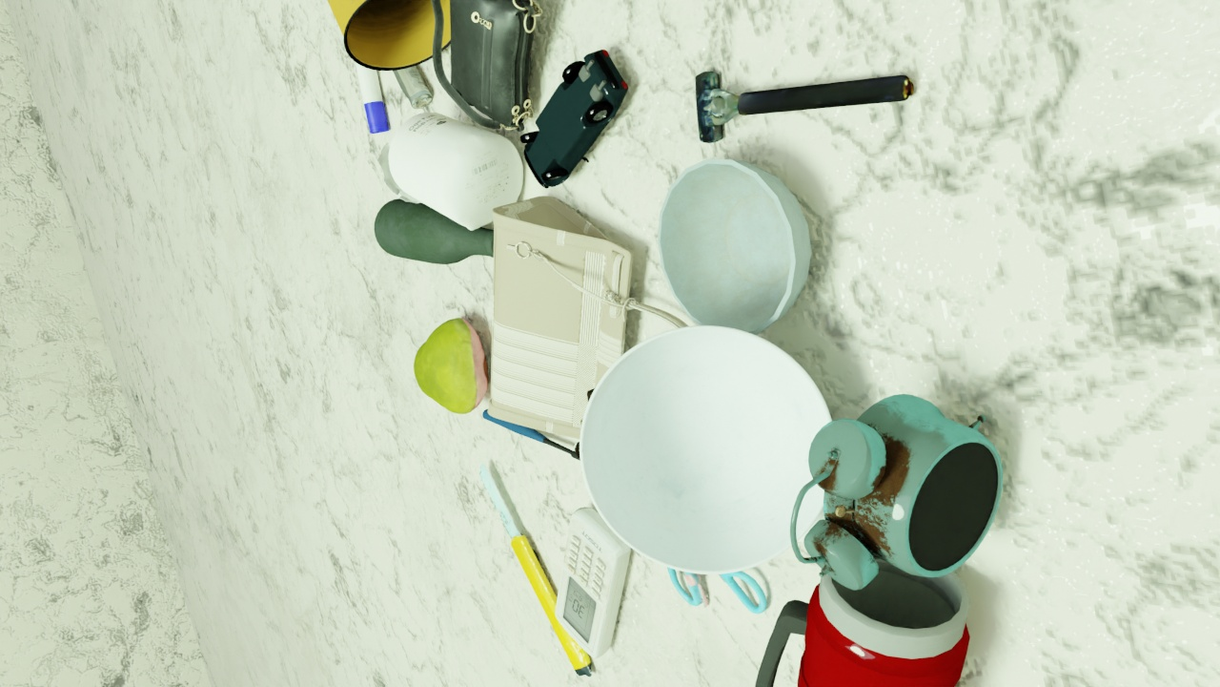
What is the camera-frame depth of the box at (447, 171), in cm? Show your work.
Opposite edges: (389, 132), (520, 196)
True size across the line of sight ≈ 12.1 cm
Size in the image = √((520 - 389)² + (196 - 132)²) = 146 px
Focal length ≈ 870 px
Depth = focal length · true size / size in the image = 870 · 12.1 / 146 = 72.1 cm
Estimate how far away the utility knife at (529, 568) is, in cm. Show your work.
Opposite edges: (482, 466), (588, 676)
True size across the line of sight ≈ 22.5 cm
Size in the image = √((588 - 482)² + (676 - 466)²) = 235 px
Depth = focal length · true size / size in the image = 870 · 22.5 / 235 = 83.3 cm
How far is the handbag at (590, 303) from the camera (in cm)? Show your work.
Opposite edges: (560, 199), (560, 440)
True size across the line of sight ≈ 17.9 cm
Size in the image = 440 - 199 = 241 px
Depth = focal length · true size / size in the image = 870 · 17.9 / 241 = 64.6 cm
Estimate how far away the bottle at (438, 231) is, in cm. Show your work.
Opposite edges: (374, 223), (493, 248)
True size across the line of sight ≈ 10.7 cm
Size in the image = √((493 - 374)² + (248 - 223)²) = 122 px
Depth = focal length · true size / size in the image = 870 · 10.7 / 122 = 76.3 cm
